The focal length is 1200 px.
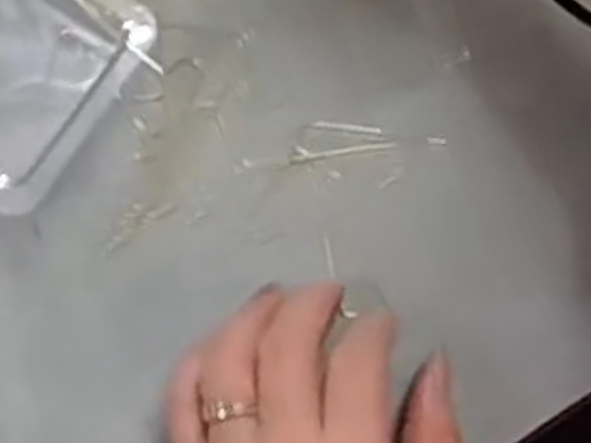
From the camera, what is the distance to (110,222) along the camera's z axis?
44.5 centimetres

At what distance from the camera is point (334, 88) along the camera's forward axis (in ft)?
1.504

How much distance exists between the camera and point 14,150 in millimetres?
448

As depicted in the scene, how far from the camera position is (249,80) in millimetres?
456

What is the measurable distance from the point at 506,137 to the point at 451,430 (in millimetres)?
114

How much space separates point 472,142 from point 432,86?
0.086ft

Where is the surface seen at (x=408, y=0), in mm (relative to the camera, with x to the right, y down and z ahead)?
(45, -87, 471)

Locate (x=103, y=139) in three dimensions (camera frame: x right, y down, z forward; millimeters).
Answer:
(-73, -31, 449)

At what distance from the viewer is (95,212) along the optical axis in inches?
17.51

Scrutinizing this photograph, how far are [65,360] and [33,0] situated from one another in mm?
139

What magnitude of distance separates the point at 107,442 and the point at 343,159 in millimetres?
134

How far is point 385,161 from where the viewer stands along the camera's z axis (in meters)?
0.449

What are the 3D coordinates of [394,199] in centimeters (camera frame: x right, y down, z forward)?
(3.7, -0.8, 44.9)

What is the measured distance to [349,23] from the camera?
1.530 ft

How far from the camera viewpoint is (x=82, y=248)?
17.39 inches

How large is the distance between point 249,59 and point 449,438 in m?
0.158

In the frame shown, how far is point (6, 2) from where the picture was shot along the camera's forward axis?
455 mm

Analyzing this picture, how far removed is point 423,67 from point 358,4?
0.036 m
